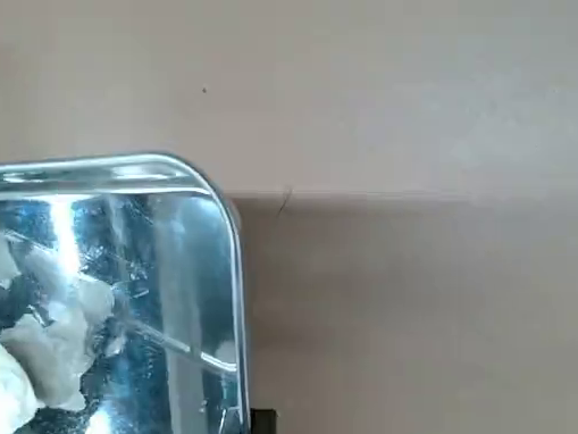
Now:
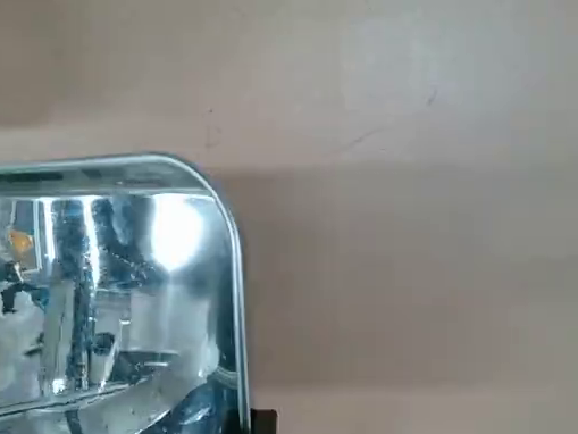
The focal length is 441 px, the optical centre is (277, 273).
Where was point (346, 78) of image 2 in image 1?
hidden
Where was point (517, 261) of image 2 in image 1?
[394, 414]
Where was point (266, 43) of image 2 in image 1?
[108, 136]
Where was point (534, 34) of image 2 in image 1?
[405, 144]
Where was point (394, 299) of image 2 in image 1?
hidden
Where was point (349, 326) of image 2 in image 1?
out of view
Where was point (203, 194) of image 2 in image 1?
moved
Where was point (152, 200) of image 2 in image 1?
moved
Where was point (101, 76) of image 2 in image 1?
out of view
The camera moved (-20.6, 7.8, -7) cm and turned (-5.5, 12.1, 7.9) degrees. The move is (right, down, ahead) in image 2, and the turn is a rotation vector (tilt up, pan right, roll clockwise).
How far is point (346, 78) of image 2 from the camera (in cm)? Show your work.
Match in image 1: hidden, so can't triangulate
Depth: about 37.4 cm
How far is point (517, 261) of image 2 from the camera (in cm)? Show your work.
Match in image 1: (394, 414)
Lens distortion: small
Without the rotation = (394, 414) rotated by (5.5, -12.1, -7.9) degrees = (311, 354)
Disparity in x = 311 - 517 = -206 px
Pixels from centre = 311 - 277 = 34 px
Depth = (focal length * move right - pixels from centre * move ahead) / disparity = (441 * (-20.6) - 34 * (-7)) / (-206) = (-9084.6 - (-238)) / (-206) = -8846.6 / (-206) = 42.9 cm
